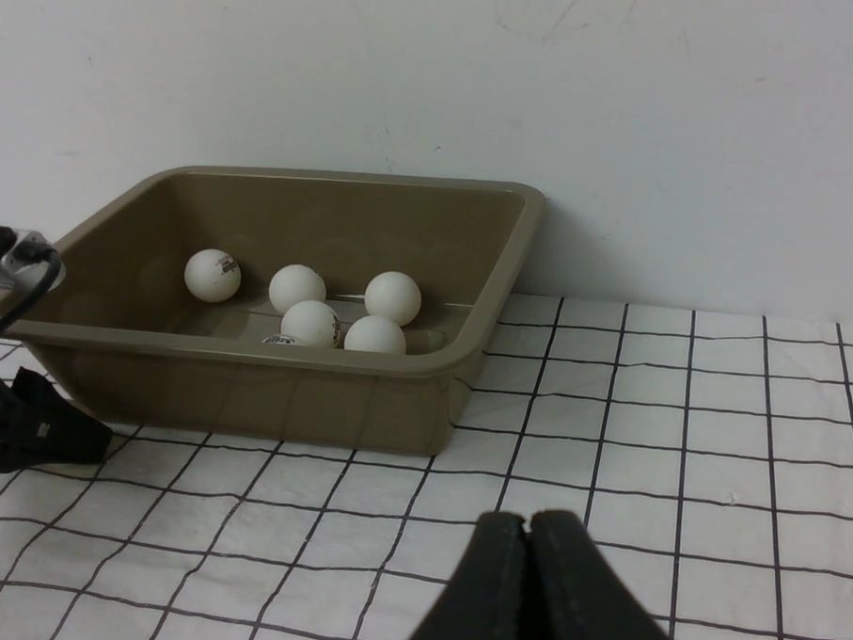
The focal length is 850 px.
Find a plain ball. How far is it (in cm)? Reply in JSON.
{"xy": [391, 293], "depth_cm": 59.3}
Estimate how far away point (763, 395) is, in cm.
53.7
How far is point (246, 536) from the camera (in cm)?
45.8
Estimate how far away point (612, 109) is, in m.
0.553
